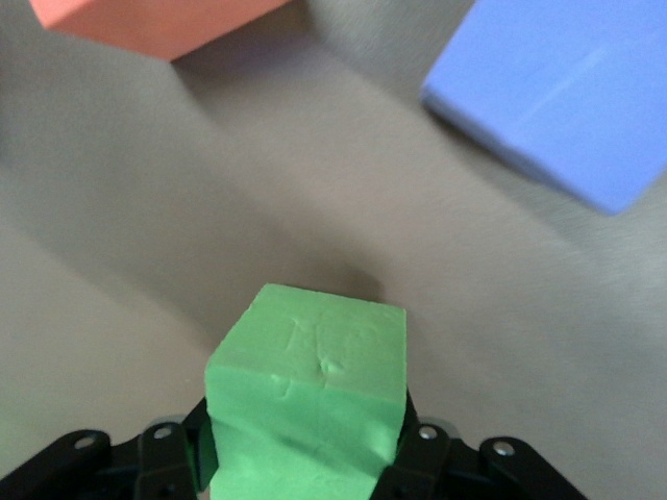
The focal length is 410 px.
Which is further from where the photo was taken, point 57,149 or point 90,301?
point 90,301

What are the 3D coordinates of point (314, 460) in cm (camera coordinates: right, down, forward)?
(-0.7, 6.2, 12.0)

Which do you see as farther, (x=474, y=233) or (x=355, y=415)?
(x=474, y=233)

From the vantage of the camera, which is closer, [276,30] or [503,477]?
[503,477]

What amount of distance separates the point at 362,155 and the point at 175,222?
9.2cm

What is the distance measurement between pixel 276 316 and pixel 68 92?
13.9 cm

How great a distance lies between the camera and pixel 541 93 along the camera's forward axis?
96 mm

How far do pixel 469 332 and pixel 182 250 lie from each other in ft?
0.454

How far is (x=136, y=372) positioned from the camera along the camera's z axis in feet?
0.722

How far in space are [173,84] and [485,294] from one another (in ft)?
0.525

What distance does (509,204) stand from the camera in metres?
0.161

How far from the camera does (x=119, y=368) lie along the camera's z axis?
0.221 m

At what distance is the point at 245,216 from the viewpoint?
18.1 cm

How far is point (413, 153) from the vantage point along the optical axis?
16.1cm

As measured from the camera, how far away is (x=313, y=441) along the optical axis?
0.118 meters

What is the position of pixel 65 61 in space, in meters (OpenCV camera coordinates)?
(-0.118, -0.084, 0.174)

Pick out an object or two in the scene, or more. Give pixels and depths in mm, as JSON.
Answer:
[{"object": "green block", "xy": [307, 401], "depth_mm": 114}]

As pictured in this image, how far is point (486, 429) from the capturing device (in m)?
0.195
